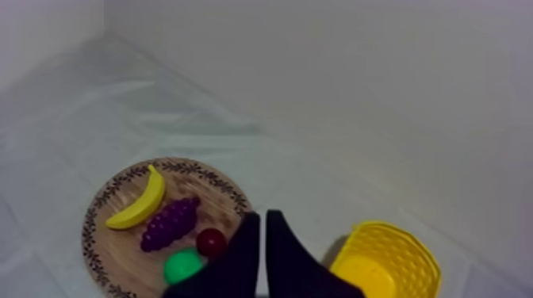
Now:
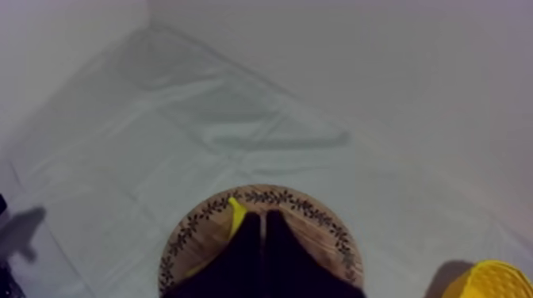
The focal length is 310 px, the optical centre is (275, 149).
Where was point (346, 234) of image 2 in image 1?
[244, 200]
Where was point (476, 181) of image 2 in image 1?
[371, 165]
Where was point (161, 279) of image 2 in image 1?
[85, 226]
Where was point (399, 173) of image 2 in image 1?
[298, 158]
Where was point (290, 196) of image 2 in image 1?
[199, 167]
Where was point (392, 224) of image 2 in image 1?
[288, 198]
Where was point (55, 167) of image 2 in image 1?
[10, 138]
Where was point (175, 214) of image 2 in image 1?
[104, 177]
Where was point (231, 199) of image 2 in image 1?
[150, 166]
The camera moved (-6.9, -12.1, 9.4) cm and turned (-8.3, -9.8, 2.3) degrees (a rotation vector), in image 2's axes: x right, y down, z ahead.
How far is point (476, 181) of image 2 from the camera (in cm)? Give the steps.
Match in image 1: (371, 165)
Lens distortion: too large to triangulate
Depth by eye ≈ 47.4 cm
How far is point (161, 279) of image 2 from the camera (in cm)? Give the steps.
Match in image 1: (85, 226)
Lens distortion: too large to triangulate
Depth by eye ≈ 41.4 cm
